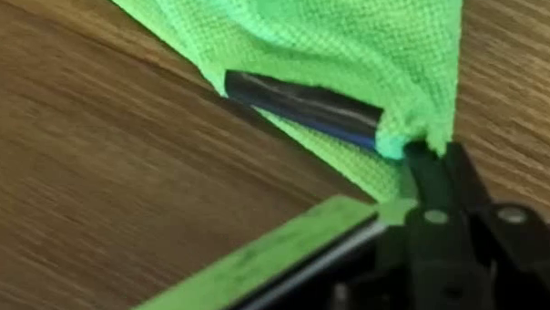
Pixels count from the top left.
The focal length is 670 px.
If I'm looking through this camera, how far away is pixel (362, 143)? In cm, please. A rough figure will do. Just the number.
20
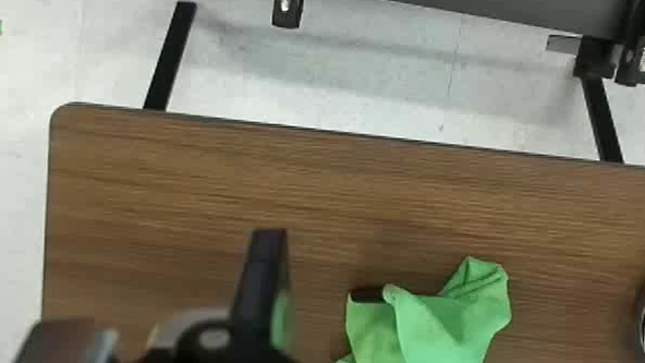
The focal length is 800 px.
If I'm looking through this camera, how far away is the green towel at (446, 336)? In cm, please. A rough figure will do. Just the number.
64
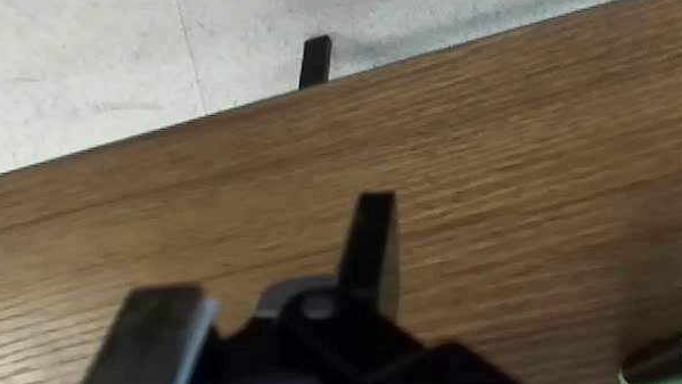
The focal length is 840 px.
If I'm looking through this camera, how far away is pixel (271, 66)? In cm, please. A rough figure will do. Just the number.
112
